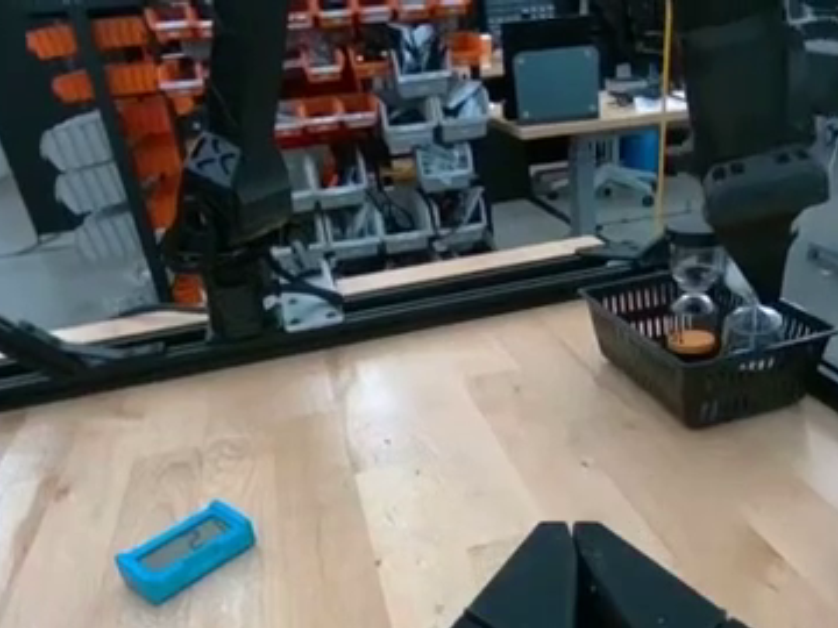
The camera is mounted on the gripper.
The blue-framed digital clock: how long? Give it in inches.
2.5 inches
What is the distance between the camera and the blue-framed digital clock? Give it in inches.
15.9 inches
